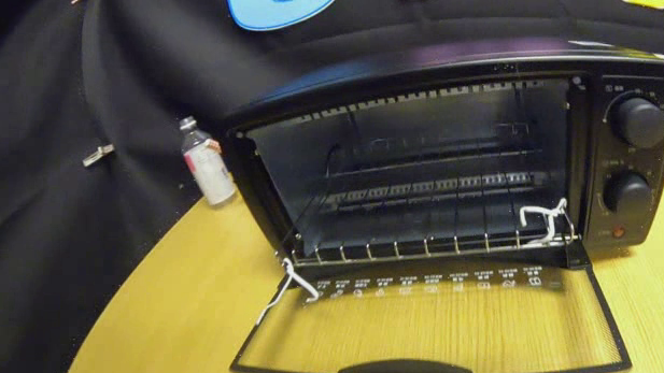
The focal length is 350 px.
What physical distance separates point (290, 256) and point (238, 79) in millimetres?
659

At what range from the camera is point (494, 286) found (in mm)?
246

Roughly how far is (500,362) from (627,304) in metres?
0.114

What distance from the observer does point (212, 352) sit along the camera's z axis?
309mm

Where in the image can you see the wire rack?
(427, 246)

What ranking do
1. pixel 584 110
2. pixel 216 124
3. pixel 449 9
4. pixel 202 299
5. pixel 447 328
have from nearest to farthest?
1. pixel 584 110
2. pixel 447 328
3. pixel 216 124
4. pixel 202 299
5. pixel 449 9

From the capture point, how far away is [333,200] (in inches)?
15.65

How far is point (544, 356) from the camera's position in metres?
0.172

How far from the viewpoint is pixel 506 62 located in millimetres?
185

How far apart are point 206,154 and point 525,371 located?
0.591m

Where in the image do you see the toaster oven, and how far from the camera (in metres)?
[450, 158], 0.379 metres

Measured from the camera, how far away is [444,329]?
0.229 m

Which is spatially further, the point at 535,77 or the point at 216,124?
the point at 216,124

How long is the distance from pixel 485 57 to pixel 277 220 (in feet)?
0.731

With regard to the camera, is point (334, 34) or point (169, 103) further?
point (169, 103)

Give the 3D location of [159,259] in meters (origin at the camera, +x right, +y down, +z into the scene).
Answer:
(-0.324, 0.128, 0.578)

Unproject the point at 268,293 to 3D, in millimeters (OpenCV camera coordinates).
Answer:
(-72, 124, 355)

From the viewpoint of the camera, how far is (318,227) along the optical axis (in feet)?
1.196

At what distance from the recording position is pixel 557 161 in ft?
0.775
